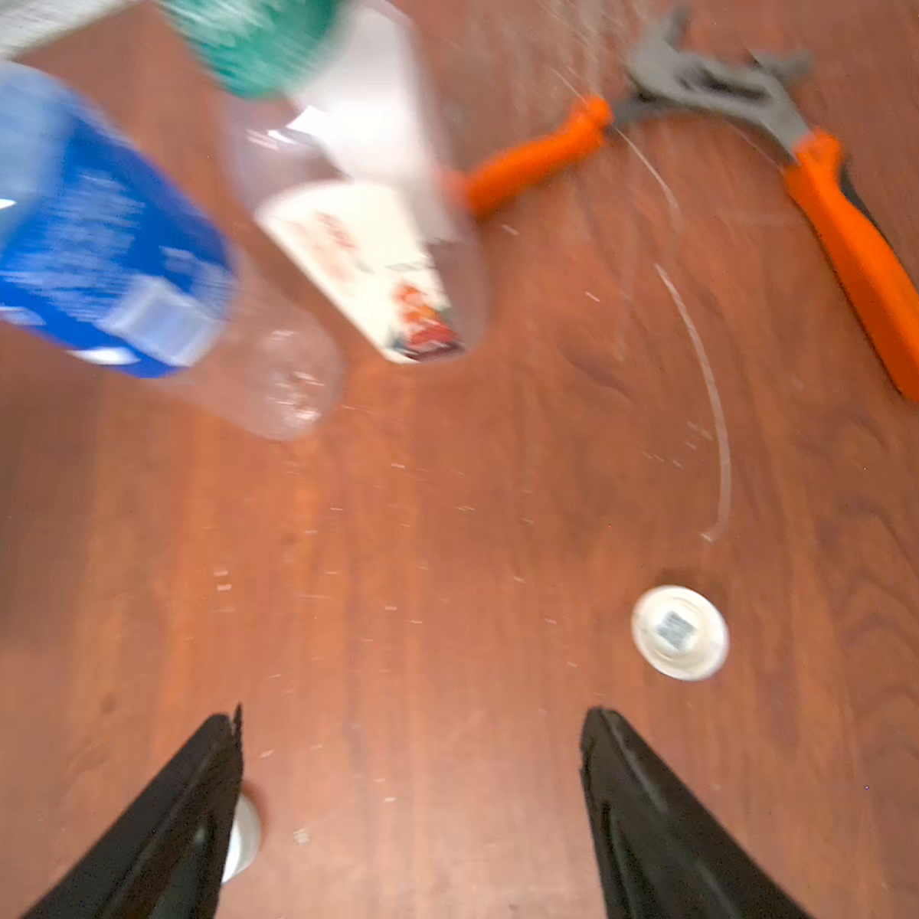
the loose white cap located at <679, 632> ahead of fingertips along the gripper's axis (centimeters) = 8.6
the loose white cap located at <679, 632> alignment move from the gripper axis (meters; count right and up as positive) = +0.101, -0.058
